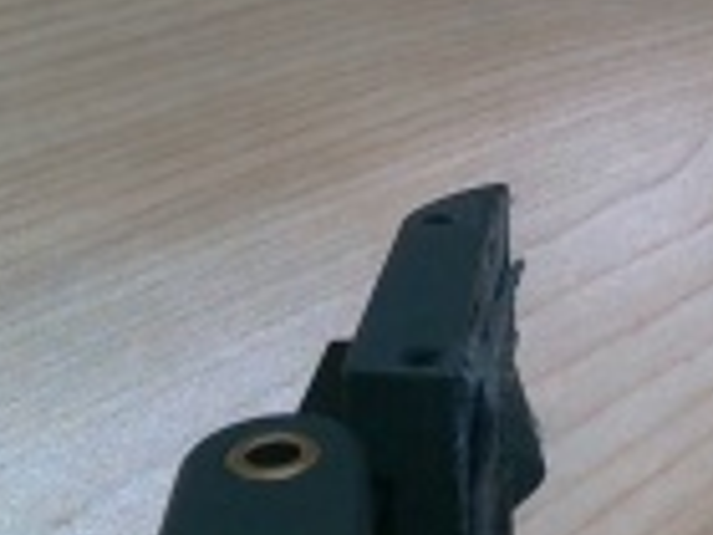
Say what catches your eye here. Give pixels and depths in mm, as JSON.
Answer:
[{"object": "desk", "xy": [2, 38], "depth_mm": 161}]

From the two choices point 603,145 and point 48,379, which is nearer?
point 48,379

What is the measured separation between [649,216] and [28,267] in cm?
8.9

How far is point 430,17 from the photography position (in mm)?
178

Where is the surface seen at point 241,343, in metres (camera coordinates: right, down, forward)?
(-0.014, 0.010, 0.148)

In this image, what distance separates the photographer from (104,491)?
13.6 centimetres

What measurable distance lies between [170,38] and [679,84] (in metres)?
0.083

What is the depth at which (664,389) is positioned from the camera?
157 millimetres

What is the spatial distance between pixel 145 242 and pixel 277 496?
0.278ft

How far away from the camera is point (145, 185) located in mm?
155

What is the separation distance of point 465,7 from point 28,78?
0.220 feet

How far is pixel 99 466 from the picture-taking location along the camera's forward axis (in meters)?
0.137

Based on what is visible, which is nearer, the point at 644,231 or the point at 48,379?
the point at 48,379

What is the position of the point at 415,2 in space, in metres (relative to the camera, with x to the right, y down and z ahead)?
(0.010, -0.043, 0.179)

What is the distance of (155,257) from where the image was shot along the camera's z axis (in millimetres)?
151

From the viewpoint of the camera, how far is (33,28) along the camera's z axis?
0.533 ft

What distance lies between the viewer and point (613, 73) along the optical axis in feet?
0.596
